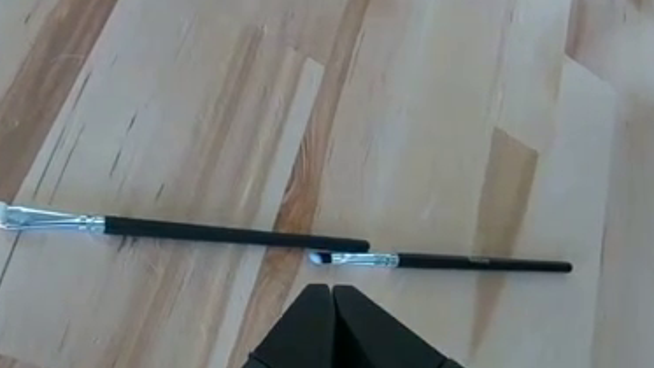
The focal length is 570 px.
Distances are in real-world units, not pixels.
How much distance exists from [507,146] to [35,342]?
0.760 feet

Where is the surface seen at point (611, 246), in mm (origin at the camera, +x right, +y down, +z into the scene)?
(152, 34, 313)

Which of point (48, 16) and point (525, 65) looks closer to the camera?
point (48, 16)

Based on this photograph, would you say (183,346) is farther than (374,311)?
Yes

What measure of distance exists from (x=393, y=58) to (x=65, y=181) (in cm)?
15.8

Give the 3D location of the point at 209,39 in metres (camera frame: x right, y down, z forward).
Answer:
(-0.048, -0.058, 0.231)

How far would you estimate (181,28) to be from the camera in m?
0.226

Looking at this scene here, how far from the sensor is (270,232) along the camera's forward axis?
21.9 cm

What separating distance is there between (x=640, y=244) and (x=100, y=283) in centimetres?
28.7

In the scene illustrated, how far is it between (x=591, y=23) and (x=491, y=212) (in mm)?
156

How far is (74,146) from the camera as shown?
0.636 feet

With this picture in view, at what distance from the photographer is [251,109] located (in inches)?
9.10

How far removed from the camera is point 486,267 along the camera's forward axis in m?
0.265

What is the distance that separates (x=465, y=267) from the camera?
0.259 m

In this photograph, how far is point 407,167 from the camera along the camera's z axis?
0.262m

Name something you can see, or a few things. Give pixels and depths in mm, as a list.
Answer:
- pale-tipped brush [179, 226]: 201 mm

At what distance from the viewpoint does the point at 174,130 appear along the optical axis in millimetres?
213
